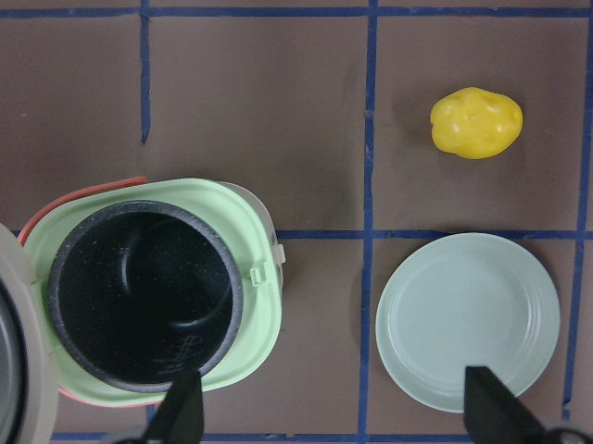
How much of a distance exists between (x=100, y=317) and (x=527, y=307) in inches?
17.16

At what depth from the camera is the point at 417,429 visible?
0.50m

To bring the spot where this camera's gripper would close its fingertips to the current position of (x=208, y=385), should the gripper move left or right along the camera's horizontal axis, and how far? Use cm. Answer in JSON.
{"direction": "left", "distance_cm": 7.7}

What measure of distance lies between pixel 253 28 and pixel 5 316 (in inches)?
13.93

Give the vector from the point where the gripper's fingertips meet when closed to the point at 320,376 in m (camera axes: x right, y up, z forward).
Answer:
(0.010, -0.122, 0.336)

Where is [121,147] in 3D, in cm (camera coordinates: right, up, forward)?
(-19.8, 7.9, 47.0)

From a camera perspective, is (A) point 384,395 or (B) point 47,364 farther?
(A) point 384,395

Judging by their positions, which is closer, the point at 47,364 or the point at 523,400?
the point at 47,364

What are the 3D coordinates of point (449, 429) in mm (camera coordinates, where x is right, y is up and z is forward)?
(174, -248, 502)

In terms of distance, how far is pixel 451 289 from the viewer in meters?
0.48

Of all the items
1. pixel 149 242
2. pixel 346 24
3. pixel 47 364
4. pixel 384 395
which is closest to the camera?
pixel 47 364

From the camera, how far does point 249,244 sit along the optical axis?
30.0 cm

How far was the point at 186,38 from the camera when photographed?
460 millimetres

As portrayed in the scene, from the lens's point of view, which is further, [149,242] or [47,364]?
[149,242]

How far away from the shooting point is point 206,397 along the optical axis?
1.630 feet

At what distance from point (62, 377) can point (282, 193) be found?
266 millimetres

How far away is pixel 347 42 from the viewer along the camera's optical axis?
1.509 ft

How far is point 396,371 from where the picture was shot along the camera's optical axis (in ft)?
1.55

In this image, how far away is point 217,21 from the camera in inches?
18.05

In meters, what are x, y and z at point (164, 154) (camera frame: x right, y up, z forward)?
(-0.151, 0.072, 0.471)

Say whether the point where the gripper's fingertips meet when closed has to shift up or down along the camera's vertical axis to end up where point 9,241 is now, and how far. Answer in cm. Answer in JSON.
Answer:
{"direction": "up", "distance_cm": 4.4}

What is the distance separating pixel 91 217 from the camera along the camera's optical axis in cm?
29.5

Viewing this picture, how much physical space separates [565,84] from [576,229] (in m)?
0.16

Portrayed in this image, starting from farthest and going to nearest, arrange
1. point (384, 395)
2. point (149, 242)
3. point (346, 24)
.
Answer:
1. point (384, 395)
2. point (346, 24)
3. point (149, 242)

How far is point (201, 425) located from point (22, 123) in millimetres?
455

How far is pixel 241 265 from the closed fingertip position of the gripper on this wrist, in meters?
0.15

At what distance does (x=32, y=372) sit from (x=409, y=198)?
0.38m
